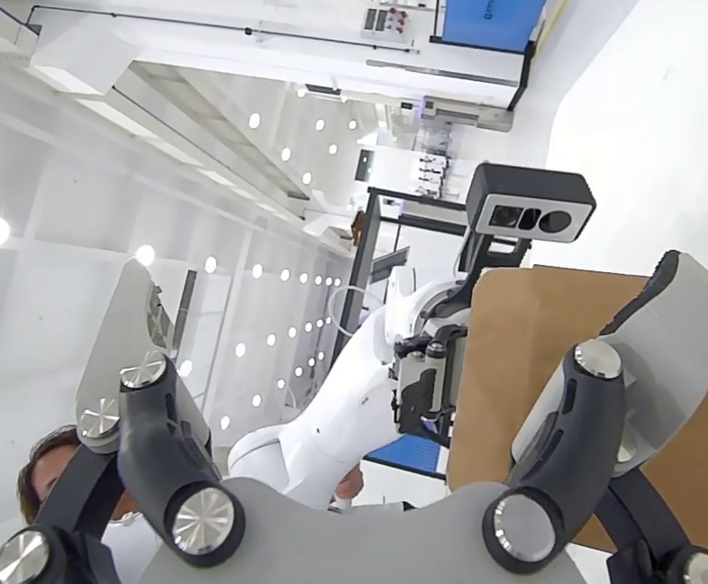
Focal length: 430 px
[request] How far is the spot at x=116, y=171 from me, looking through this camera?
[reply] 432.1 centimetres from the camera.
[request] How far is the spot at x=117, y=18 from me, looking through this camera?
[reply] 340.2 centimetres from the camera.
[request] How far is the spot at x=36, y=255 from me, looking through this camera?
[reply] 392.9 centimetres from the camera.
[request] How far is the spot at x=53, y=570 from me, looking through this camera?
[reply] 6.9 centimetres from the camera.
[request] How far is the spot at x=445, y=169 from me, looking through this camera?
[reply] 495.2 centimetres from the camera.
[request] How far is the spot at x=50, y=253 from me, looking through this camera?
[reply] 403.4 centimetres from the camera.
